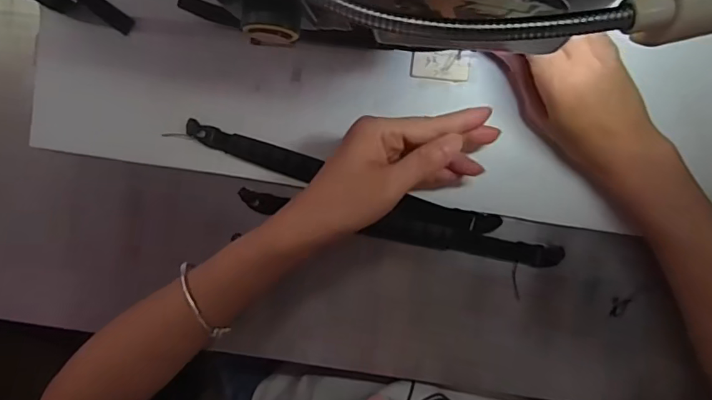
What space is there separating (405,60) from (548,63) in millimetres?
104

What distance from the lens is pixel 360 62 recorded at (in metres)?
0.361

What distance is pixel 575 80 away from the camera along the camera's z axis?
28.3cm

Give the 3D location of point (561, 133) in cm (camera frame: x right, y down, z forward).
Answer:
(13.0, -4.2, 31.4)

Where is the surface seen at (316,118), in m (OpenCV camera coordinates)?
(-0.029, -0.059, 0.361)

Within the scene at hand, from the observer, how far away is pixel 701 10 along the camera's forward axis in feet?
0.433

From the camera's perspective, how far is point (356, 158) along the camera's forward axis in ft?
0.978

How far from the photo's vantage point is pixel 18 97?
0.391 metres

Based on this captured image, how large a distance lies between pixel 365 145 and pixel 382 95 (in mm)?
74

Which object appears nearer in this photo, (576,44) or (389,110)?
(576,44)

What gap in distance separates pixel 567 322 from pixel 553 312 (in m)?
0.012

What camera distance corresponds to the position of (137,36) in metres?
0.379

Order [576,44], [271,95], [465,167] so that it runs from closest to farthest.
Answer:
[576,44]
[465,167]
[271,95]

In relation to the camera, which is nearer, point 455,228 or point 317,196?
point 317,196

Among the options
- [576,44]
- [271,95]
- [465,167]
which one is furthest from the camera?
[271,95]

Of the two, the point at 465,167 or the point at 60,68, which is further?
the point at 60,68

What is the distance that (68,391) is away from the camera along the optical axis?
332mm

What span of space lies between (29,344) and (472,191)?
57.6 cm

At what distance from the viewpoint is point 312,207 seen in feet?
0.988

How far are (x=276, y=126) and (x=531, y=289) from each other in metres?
0.219

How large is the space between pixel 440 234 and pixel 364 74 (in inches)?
5.07

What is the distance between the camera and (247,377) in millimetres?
542

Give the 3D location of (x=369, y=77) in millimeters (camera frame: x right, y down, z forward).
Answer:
(10, -89, 360)
